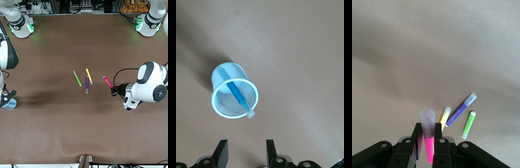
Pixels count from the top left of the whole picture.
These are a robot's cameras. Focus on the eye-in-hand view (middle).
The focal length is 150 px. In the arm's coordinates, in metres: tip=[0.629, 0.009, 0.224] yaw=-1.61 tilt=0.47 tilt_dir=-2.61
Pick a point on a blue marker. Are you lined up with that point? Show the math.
Blue marker: pixel (235, 90)
Spot straight below the gripper: (227, 81)
Error right in the image ≈ 0.012 m
Error up in the image ≈ -0.016 m
Image right, in the arm's axes = (cos(yaw), sin(yaw)) = (cos(-1.61), sin(-1.61)) = (-0.039, -0.999)
Image up, in the arm's axes = (-sin(yaw), cos(yaw)) = (0.999, -0.039)
Move = error right · image right + error up · image up = 0.012 · (-0.039, -0.999) + (-0.016) · (0.999, -0.039) = (-0.016, -0.011) m
Goal = tip + move = (0.629, 0.009) + (-0.016, -0.011) = (0.613, -0.002) m
Length of the move = √((-0.016)² + (-0.011)²) = 0.019 m
Lined up (within 0.02 m)? 0.019 < 0.02, so yes
